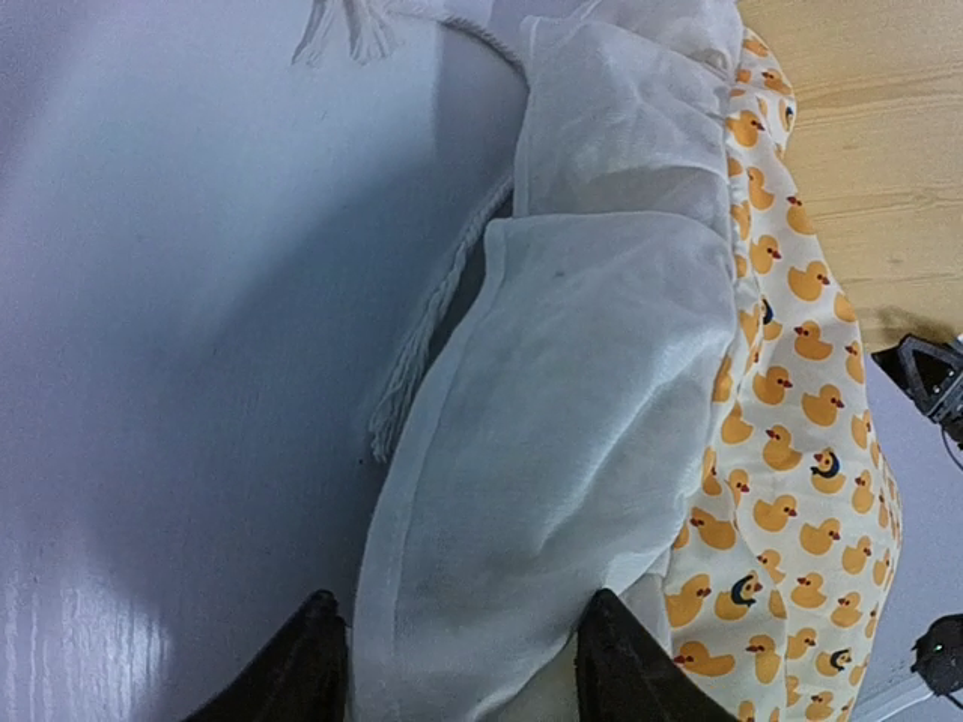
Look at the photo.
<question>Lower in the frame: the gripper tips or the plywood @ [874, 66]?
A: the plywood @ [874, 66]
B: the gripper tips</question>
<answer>B: the gripper tips</answer>
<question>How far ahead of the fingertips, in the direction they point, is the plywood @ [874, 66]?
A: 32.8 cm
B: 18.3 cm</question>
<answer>B: 18.3 cm</answer>
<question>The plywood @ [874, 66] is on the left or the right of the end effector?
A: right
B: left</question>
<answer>A: right</answer>
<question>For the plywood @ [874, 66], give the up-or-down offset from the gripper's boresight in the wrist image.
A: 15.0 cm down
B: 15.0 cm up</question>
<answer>B: 15.0 cm up</answer>
